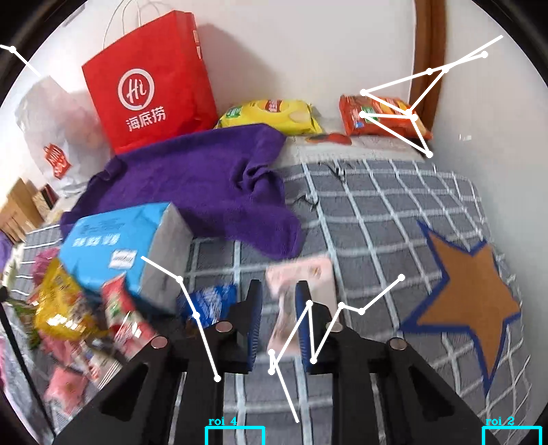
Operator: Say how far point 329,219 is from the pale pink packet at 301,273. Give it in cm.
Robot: approx. 6.6 centimeters
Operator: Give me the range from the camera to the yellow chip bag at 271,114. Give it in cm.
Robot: approx. 33.2 centimeters
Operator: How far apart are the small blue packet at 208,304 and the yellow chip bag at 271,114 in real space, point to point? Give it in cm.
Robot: approx. 32.4 centimeters
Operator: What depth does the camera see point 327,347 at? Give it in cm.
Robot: approx. 7.0 centimeters
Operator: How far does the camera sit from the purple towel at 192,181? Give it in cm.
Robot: approx. 27.2 centimeters
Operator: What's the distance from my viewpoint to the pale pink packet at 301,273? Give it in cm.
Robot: approx. 17.0 centimeters
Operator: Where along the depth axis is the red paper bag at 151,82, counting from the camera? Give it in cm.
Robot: approx. 23.8 centimeters
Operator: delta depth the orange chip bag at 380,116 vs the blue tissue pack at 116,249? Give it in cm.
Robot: approx. 19.5 centimeters
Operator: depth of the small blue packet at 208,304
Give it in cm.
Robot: approx. 14.5 centimeters
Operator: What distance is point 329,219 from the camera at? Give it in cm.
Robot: approx. 20.5 centimeters
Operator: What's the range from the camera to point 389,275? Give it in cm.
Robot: approx. 16.2 centimeters
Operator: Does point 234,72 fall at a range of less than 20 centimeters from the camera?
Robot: no
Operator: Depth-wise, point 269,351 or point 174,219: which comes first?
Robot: point 269,351
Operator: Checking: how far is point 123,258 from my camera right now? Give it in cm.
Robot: approx. 12.6 centimeters
